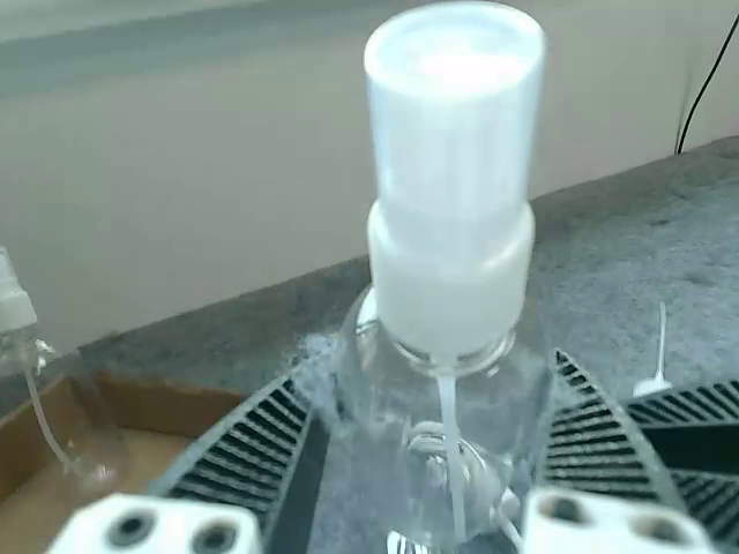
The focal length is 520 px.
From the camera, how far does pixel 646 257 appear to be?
424 mm

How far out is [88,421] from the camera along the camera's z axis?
33.4cm

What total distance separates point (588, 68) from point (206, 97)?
38.4 cm

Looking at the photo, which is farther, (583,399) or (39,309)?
(39,309)

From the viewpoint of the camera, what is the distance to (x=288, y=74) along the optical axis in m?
0.427

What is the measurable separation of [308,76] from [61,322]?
285 millimetres

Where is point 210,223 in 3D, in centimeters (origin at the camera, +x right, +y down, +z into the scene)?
(-13.5, -4.4, 44.4)

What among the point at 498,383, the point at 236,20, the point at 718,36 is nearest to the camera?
the point at 498,383

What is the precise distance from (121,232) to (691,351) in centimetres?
41.3

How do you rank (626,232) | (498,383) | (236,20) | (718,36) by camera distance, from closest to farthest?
(498,383) → (236,20) → (626,232) → (718,36)

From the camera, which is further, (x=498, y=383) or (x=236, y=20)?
(x=236, y=20)

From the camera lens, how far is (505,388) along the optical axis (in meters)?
0.096

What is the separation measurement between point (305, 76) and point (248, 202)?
0.115m

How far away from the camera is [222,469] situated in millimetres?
92

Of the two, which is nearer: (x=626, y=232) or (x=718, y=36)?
(x=626, y=232)

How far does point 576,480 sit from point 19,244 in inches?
17.09

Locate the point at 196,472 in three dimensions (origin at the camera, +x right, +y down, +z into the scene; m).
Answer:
(-0.029, 0.033, 0.088)

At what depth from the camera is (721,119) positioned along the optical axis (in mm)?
643

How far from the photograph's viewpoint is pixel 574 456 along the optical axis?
86 mm

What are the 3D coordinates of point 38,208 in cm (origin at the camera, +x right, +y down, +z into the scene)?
(-24.7, -5.0, 39.1)

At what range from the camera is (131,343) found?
0.447 metres

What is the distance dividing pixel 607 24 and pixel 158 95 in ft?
1.440

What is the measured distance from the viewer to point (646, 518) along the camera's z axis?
7.2 centimetres
